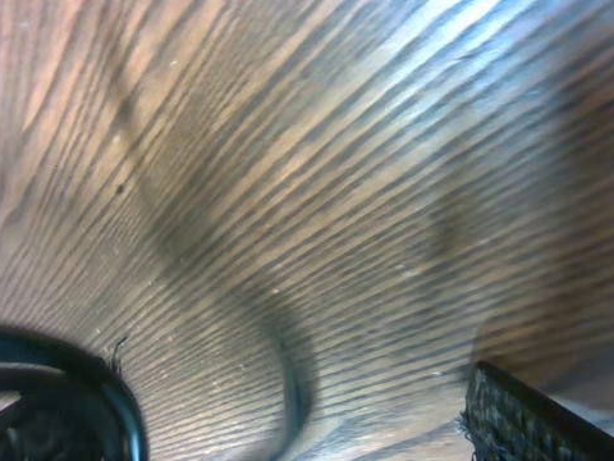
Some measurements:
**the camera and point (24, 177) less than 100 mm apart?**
No

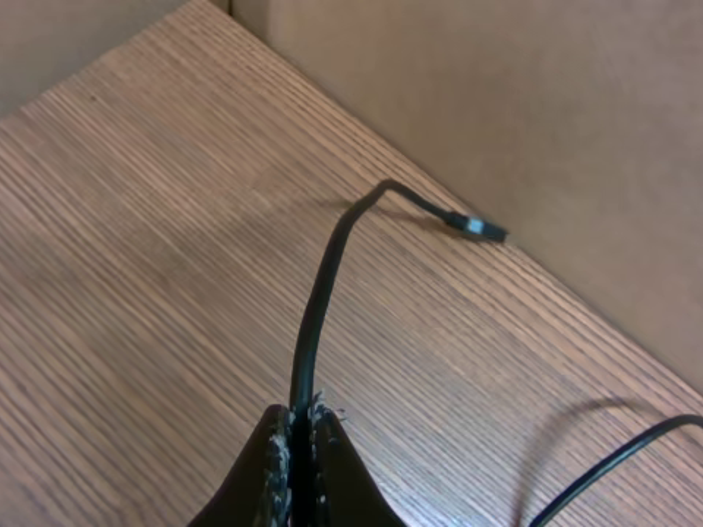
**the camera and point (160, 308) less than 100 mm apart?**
No

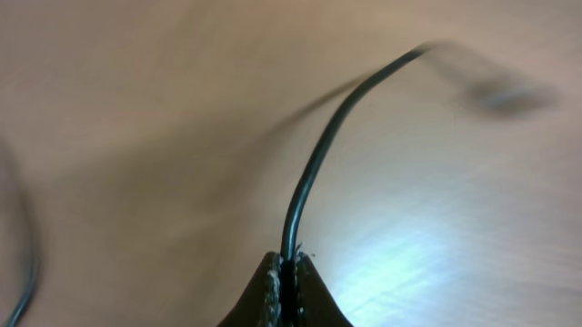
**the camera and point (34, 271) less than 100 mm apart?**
No

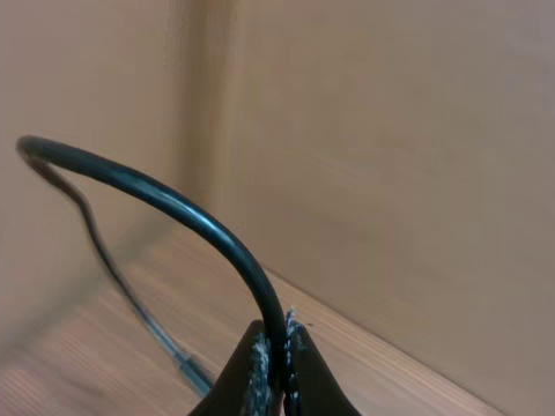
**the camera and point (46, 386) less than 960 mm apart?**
Yes

